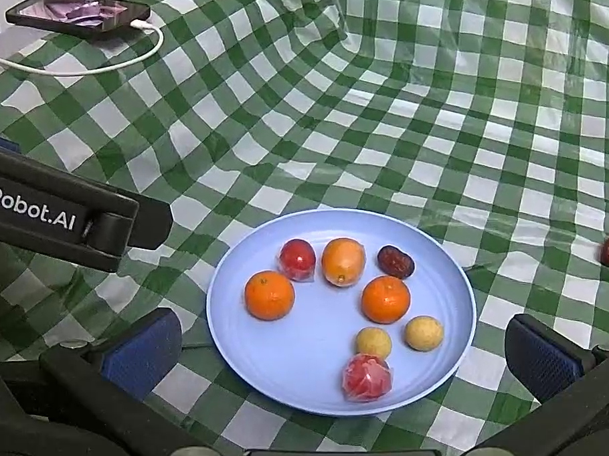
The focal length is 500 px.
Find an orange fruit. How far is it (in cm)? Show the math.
Position in the image: (268, 291)
Edge pixels: (244, 295), (294, 295)
Span in pixels = 294 − 244 = 50 px
Real span ≈ 3.7 cm
Distance = focal length × real span ÷ span in pixels = 500 × 3.7 ÷ 50 = 37.0 cm
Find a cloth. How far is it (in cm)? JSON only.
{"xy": [524, 35], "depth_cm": 63.7}
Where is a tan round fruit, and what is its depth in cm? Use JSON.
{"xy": [423, 333], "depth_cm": 34.7}
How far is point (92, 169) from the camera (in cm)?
37.3
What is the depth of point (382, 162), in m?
0.547
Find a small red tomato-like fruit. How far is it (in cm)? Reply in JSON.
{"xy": [298, 261], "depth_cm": 39.5}
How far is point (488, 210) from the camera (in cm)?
48.8
